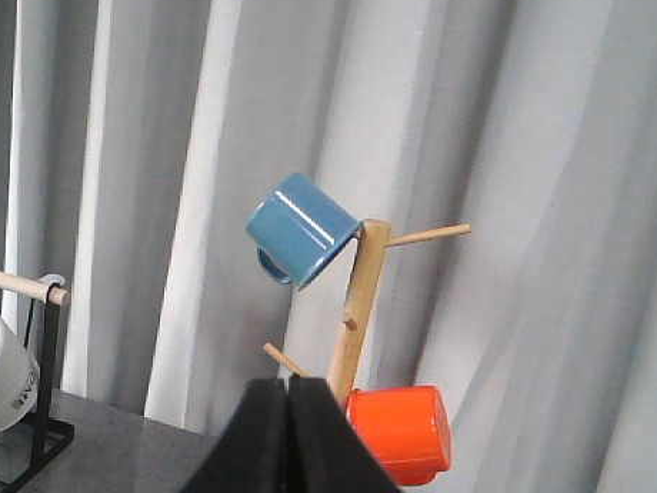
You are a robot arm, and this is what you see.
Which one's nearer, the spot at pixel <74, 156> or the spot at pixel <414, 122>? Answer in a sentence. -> The nearer one is the spot at pixel <414, 122>.
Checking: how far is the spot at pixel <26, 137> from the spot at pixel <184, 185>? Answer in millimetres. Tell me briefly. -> Close to 169 mm.
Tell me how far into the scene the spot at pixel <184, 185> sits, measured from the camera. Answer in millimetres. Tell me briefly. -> Roughly 675 mm.
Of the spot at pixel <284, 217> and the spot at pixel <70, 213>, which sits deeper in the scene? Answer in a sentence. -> It would be the spot at pixel <70, 213>.
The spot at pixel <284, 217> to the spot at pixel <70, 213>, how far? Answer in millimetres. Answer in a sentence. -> My estimate is 309 mm.
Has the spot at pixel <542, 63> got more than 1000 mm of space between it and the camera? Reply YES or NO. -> NO
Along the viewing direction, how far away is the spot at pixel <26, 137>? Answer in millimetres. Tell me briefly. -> 688 mm or so.
